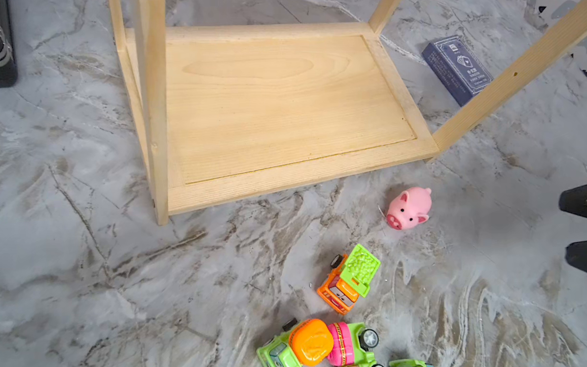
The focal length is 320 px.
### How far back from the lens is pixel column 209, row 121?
About 0.290 metres from the camera.

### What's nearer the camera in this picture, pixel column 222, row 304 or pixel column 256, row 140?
Pixel column 222, row 304, by the look of it.

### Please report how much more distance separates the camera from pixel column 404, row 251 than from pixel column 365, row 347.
Around 0.084 metres, I think.

